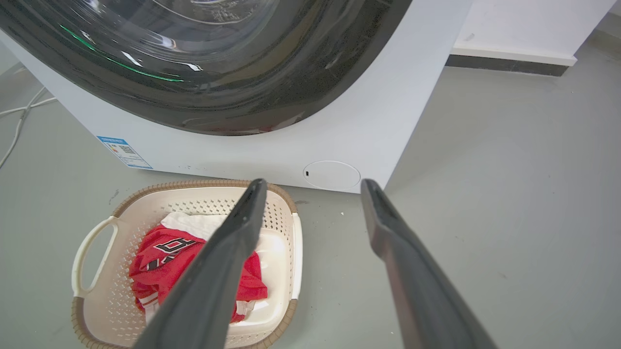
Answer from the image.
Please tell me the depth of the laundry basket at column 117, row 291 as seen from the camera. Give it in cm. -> 37.3 cm
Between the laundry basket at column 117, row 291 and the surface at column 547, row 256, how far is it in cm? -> 80.1 cm
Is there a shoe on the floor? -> No, there isn't.
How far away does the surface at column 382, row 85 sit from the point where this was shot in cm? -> 29.7 cm
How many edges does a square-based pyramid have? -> Eight edges
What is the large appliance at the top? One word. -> Washer
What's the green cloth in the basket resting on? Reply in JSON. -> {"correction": "the coloured cloth is red, not green", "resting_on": "white cloth and the basket"}
